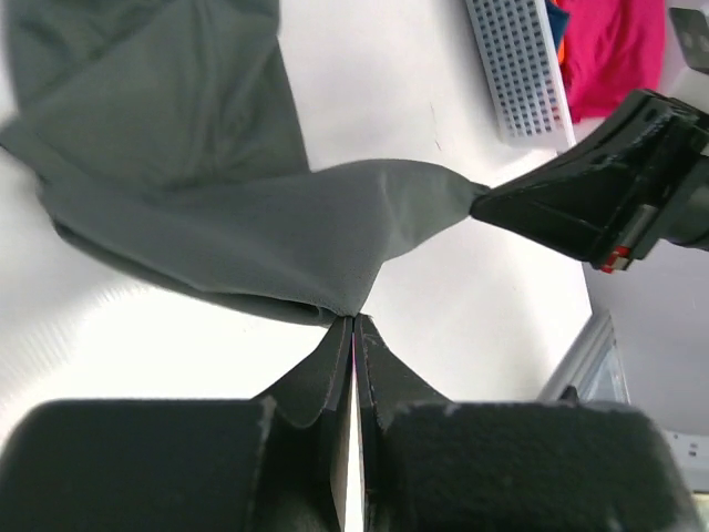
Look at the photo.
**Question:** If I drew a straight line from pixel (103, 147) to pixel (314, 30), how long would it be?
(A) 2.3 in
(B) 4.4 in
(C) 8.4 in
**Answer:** C

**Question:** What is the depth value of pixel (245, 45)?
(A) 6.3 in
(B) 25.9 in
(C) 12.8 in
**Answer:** C

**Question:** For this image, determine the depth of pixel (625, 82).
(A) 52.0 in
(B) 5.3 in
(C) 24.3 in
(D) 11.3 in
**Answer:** C

